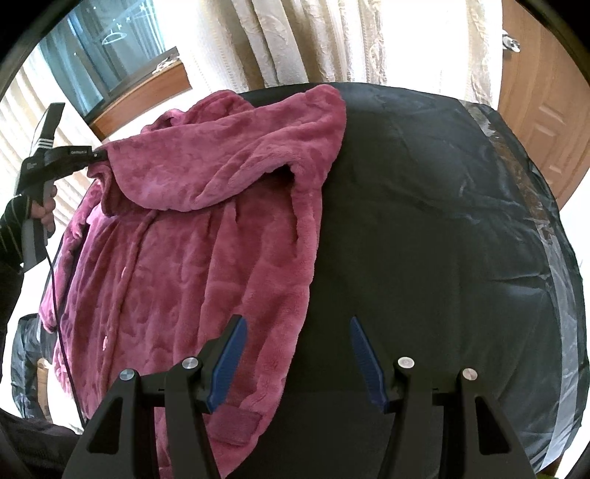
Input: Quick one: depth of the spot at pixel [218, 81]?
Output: approx. 406 mm
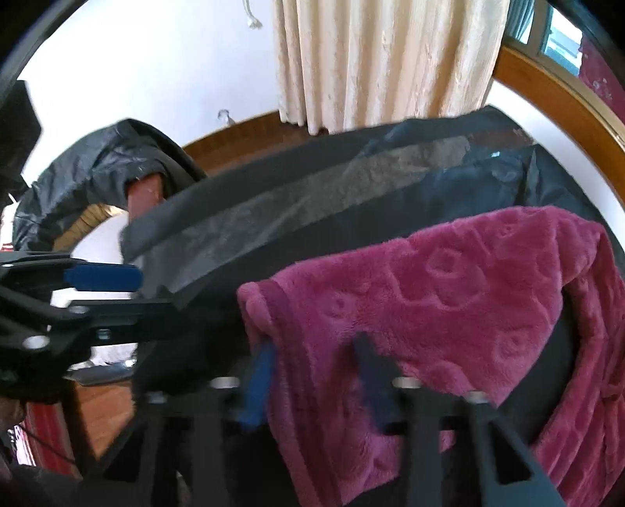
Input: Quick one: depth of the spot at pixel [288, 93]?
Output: approx. 926 mm
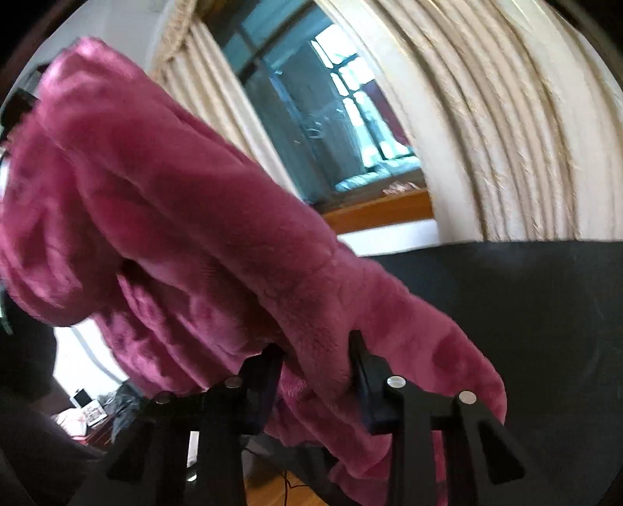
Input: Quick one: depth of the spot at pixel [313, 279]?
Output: approx. 90 mm
